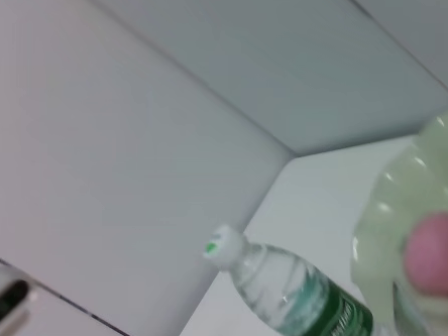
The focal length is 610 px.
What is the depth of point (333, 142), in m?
0.885
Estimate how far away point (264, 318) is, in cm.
49.2
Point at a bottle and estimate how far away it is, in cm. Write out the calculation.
Position in the image: (287, 292)
Edges: (278, 331), (320, 271)
Span in the image = √((320 - 278)² + (331 - 271)²) = 73 px
Actual span ≈ 5.7 cm
Distance = focal length · actual span / span in the image = 610 · 5.7 / 73 = 47.6 cm
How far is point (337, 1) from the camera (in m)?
0.605
